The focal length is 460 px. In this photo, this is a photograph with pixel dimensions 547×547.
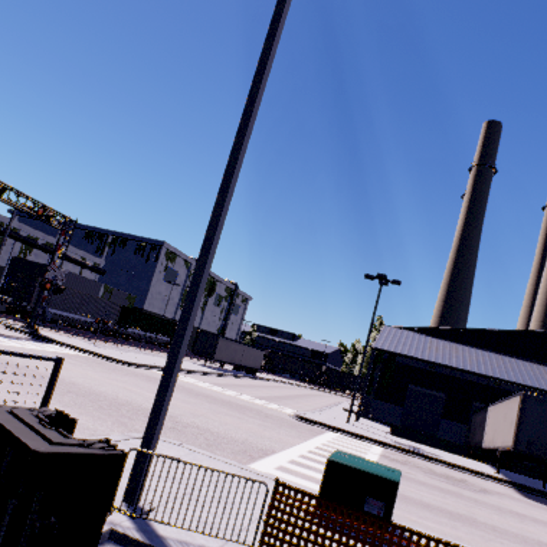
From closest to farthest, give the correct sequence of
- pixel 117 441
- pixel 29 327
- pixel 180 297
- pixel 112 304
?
pixel 117 441 → pixel 29 327 → pixel 112 304 → pixel 180 297

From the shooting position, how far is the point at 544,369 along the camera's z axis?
33.5m

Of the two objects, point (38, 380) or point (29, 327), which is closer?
point (38, 380)

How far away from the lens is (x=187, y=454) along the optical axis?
10371mm

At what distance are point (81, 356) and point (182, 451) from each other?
2010 cm

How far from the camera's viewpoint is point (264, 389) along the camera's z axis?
4358 cm

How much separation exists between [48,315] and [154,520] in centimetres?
3066

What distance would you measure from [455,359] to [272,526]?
98.8 ft

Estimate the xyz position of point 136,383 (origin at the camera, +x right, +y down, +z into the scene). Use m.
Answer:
(-6.69, 5.45, 22.33)

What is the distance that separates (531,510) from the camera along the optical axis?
16.9m

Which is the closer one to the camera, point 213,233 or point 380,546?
point 380,546

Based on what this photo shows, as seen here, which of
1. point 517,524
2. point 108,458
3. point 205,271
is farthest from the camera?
point 517,524

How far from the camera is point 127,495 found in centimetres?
640

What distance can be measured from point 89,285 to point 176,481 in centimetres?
5776

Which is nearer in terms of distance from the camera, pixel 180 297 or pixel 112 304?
pixel 112 304

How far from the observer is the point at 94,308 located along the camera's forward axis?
160 feet

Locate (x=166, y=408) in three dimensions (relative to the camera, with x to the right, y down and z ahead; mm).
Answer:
(-1570, 1997, 6692)

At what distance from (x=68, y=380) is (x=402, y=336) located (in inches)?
1040

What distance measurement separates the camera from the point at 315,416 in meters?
27.6

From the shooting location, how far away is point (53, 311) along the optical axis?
43.5m

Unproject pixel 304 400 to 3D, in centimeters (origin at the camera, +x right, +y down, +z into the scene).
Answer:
(295, 1220, 4295)

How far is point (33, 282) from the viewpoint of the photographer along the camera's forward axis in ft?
136

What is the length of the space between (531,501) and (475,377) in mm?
17847
